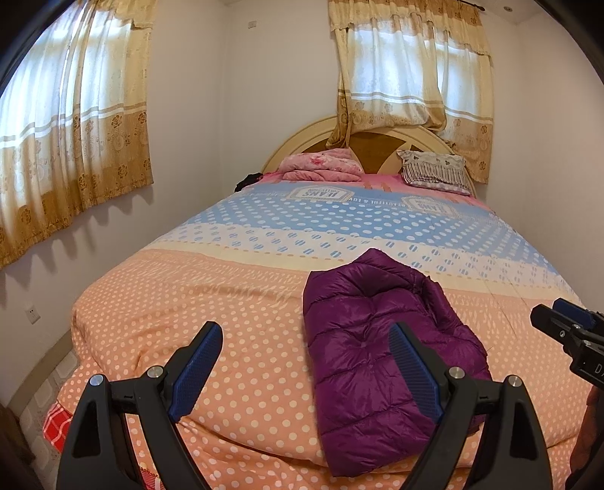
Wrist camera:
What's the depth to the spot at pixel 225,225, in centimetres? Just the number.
77.7

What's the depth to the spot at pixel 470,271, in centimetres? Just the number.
51.3

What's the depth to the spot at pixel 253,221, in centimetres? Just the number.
81.1

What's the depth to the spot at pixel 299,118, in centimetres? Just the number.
175.1

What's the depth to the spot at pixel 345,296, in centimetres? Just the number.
31.4

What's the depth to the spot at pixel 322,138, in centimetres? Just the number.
176.4

